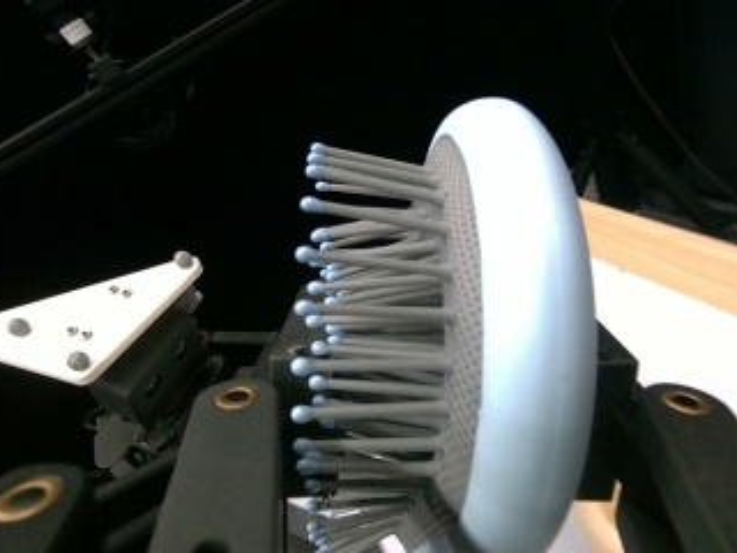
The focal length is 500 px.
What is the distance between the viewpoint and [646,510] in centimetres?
6.9

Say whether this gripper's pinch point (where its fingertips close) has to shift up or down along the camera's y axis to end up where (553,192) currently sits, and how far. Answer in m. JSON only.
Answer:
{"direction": "up", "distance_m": 0.017}

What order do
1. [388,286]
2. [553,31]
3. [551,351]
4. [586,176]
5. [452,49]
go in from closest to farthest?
[551,351]
[388,286]
[452,49]
[553,31]
[586,176]

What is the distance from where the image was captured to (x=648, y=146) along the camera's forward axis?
4.465 feet

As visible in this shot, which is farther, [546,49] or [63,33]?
[546,49]

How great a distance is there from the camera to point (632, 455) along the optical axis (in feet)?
0.23

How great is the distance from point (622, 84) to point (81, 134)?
1.26 metres

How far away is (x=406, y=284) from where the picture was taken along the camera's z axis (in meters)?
0.08

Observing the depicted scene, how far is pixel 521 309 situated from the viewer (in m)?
0.06

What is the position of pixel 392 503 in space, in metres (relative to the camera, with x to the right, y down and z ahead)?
(0.004, 0.035, 0.078)

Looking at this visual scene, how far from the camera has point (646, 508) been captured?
6.9 centimetres

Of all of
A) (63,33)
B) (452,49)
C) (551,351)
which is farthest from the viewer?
(452,49)

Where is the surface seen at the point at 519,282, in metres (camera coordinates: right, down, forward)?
(0.019, 0.001, 0.063)

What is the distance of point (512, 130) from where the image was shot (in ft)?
0.24

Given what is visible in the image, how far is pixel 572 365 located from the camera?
0.06 metres

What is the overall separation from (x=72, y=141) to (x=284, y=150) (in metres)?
0.38

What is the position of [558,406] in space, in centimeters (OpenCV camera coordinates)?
(2.3, 1.6, 6.0)

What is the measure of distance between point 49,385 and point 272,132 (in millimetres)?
671

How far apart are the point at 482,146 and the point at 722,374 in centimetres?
41.1

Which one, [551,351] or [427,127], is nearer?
[551,351]

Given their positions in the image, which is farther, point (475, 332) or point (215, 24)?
point (215, 24)

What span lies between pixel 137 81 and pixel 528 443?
3.116 ft

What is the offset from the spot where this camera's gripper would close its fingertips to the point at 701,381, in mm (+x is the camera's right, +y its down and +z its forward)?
(249, 76, 271)

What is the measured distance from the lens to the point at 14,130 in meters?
0.83

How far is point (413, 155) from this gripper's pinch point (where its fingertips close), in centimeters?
109.6

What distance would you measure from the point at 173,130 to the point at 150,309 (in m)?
0.82

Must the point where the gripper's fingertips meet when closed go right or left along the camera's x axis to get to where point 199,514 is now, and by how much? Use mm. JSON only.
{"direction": "left", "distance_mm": 29}
